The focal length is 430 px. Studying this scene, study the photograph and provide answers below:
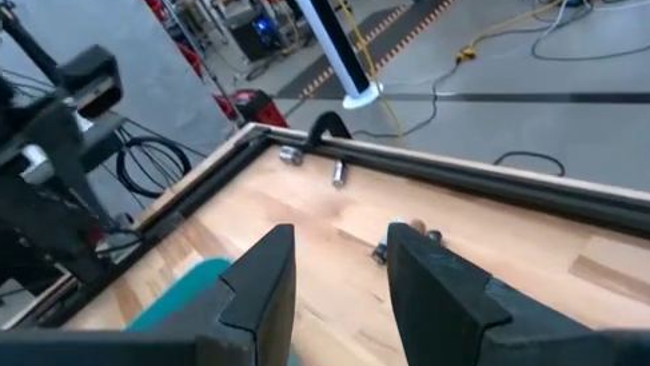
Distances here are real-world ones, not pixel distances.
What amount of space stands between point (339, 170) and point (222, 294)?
0.519 metres

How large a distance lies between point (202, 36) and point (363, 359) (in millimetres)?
4942

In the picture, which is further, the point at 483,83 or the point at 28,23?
the point at 483,83

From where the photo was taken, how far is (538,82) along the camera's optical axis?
2.041 metres

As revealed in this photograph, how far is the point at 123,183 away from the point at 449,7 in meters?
2.836

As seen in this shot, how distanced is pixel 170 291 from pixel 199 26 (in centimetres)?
482.9

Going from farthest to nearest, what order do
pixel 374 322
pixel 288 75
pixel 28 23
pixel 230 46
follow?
pixel 230 46
pixel 288 75
pixel 28 23
pixel 374 322

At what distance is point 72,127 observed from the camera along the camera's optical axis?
265mm

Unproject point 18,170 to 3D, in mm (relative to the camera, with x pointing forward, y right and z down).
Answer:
(256, -192, -8)

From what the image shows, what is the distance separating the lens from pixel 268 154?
771 millimetres

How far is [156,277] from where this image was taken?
62.1 centimetres

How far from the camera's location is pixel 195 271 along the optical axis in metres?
0.427

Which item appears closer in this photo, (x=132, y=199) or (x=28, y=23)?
(x=132, y=199)

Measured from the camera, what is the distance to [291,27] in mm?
4598

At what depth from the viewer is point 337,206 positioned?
53.8 cm

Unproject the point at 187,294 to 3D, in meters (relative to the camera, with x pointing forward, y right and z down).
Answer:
(0.420, -0.136, 0.109)

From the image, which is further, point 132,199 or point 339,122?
point 132,199

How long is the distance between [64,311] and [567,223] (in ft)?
2.242

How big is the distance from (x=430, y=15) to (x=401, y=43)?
0.375 m

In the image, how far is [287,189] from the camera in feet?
2.084

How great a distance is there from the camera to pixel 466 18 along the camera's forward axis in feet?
9.981

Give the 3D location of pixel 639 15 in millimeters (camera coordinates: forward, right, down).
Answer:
(2061, 1444, -773)

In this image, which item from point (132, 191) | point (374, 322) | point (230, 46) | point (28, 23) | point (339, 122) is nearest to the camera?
point (374, 322)
